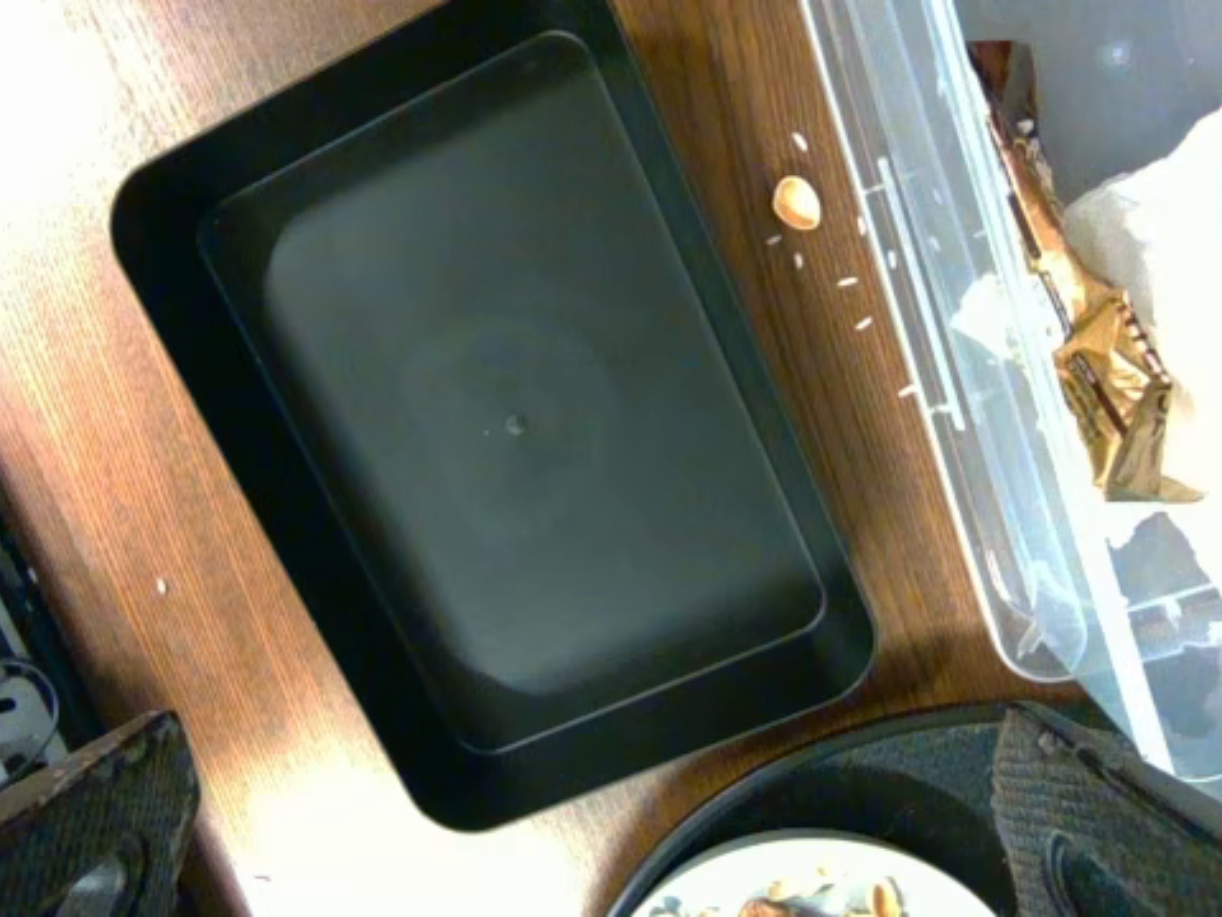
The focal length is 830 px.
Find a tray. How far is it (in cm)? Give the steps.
Location: (421, 258)
Edges: (335, 64), (640, 767)
Apparent size = √((640 − 335)² + (767 − 64)²) = 766 px
True size ≈ 27.4 cm
Depth = focal length × true size ÷ apparent size = 830 × 27.4 ÷ 766 = 29.7 cm
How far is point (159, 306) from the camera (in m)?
0.29
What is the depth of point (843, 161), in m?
0.30
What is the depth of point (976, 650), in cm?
33.4
